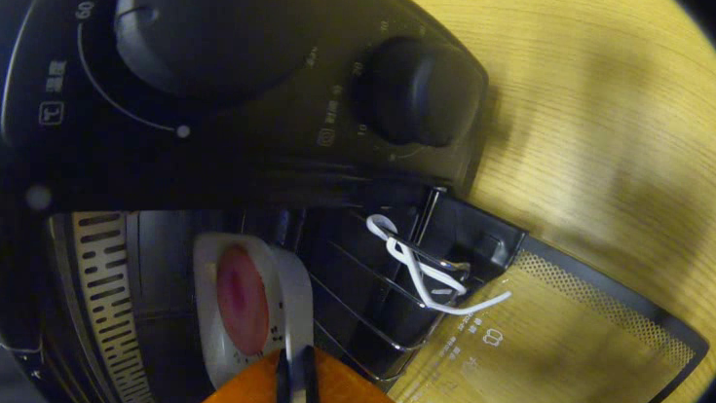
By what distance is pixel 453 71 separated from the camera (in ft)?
0.26

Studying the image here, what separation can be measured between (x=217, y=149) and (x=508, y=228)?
103 mm

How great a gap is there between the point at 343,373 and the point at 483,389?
88 millimetres

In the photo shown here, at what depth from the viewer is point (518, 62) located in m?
0.14

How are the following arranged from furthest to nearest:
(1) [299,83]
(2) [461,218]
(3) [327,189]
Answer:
(2) [461,218] > (3) [327,189] > (1) [299,83]

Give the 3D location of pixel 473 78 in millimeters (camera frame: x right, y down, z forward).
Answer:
(38, -45, 88)

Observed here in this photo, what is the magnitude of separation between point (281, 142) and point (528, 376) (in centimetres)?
16.2

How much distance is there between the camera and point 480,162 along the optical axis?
15.7 centimetres

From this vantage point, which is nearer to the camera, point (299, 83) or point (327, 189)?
point (299, 83)

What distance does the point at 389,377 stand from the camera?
144 mm

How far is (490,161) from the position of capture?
0.500 feet

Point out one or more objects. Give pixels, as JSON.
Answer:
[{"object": "wooden table", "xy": [607, 110]}, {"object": "toaster oven", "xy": [217, 61]}]

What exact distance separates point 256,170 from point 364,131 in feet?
0.11

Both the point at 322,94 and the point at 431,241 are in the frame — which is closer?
the point at 322,94

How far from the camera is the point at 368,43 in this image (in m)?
0.08

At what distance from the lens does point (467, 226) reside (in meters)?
0.12

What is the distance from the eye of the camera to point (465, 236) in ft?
0.40

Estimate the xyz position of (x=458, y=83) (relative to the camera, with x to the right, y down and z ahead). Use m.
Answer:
(0.031, -0.040, 0.083)
